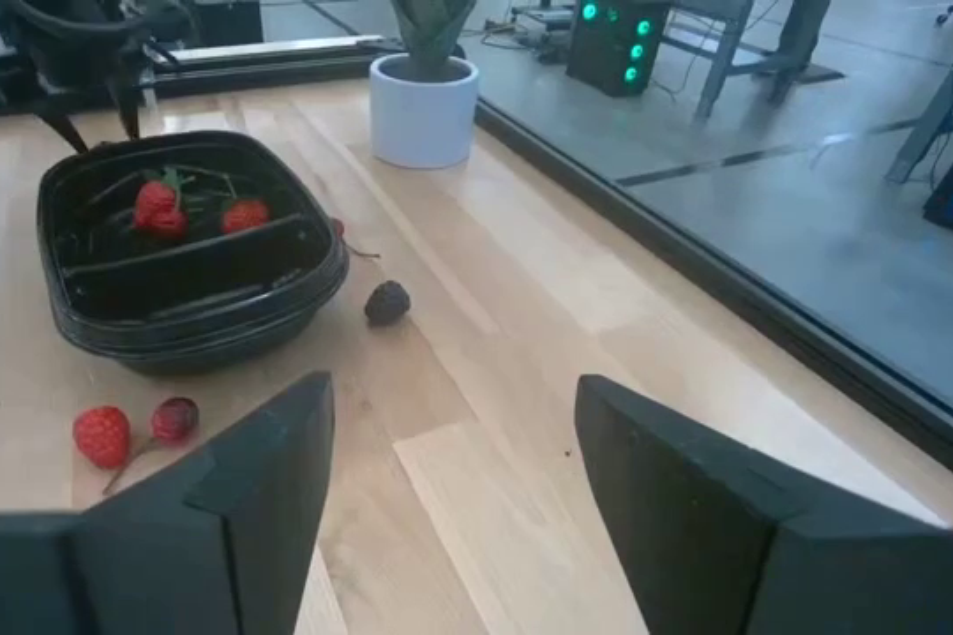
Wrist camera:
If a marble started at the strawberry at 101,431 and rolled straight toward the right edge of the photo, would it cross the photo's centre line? yes
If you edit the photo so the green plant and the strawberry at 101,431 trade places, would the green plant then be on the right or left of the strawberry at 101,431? left
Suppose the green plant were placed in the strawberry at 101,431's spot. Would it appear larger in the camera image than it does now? yes
